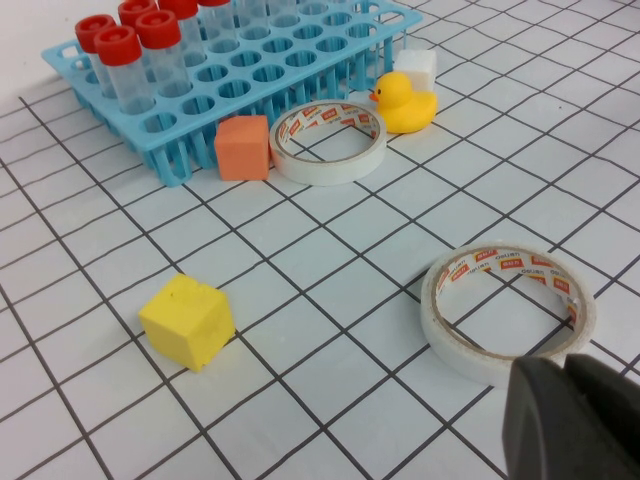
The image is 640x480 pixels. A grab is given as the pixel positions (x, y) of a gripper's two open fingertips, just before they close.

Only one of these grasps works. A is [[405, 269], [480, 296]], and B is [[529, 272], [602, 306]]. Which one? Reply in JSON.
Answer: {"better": "A", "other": "finger_hits_object"}

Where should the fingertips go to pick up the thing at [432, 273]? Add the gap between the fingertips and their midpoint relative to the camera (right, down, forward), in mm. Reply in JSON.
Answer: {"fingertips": [[404, 288], [464, 301]], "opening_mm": 36, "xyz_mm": [66, 29, 360]}

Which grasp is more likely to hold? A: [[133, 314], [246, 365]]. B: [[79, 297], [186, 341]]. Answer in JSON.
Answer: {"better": "A", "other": "finger_hits_object"}

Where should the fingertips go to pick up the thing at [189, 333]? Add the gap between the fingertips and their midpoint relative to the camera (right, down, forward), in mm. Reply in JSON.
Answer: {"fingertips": [[122, 323], [265, 344]], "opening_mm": 87, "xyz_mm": [-74, 50, 346]}

